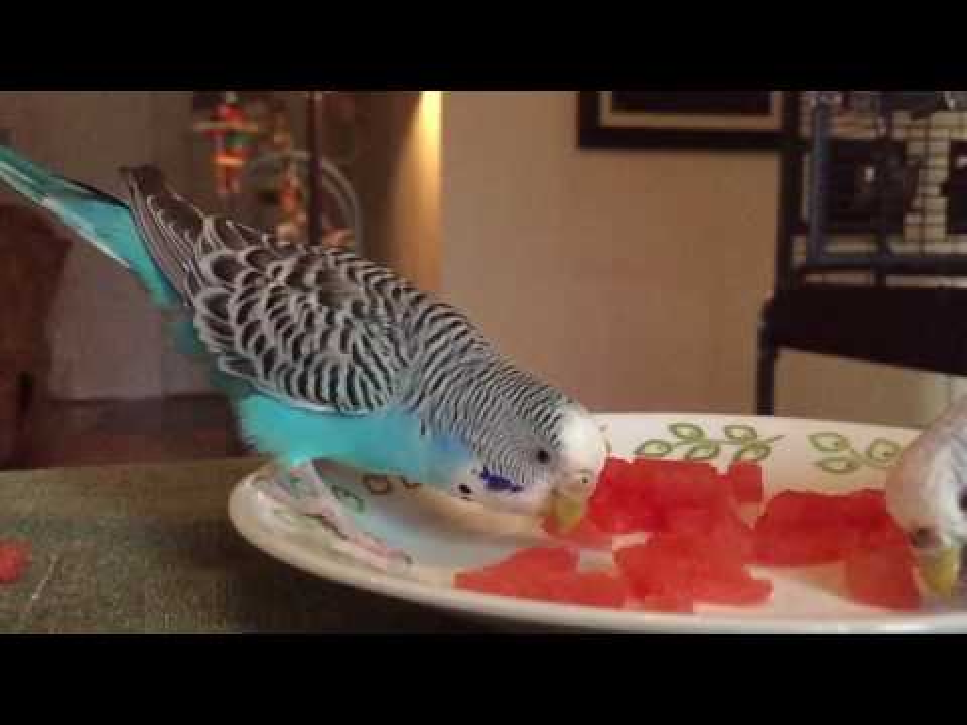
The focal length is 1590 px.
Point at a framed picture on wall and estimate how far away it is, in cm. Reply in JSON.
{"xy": [679, 119], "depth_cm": 315.1}
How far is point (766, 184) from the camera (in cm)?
324.1
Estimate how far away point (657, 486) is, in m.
1.30
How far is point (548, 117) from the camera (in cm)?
310.9
